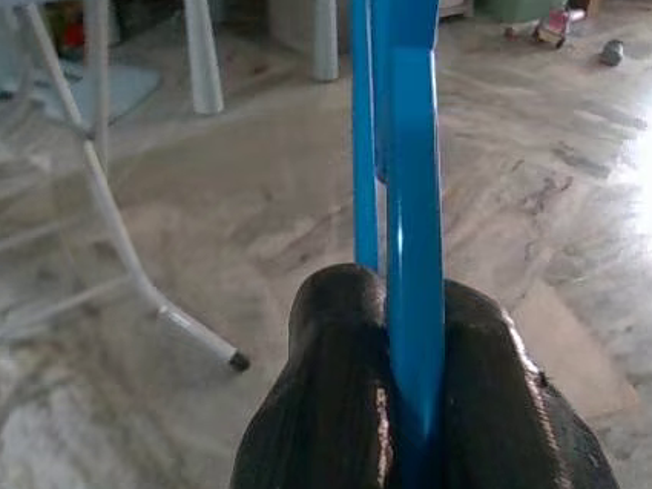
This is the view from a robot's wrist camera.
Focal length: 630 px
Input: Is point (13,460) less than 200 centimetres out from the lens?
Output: yes
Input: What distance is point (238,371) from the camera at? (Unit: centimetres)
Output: I'd estimate 106 centimetres.
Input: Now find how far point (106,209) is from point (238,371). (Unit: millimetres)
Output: Best guess: 340 millimetres.
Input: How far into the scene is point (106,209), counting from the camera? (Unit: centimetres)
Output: Its depth is about 101 centimetres.
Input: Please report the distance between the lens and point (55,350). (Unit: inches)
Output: Roughly 43 inches.
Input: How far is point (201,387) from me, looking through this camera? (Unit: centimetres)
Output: Its depth is about 104 centimetres.
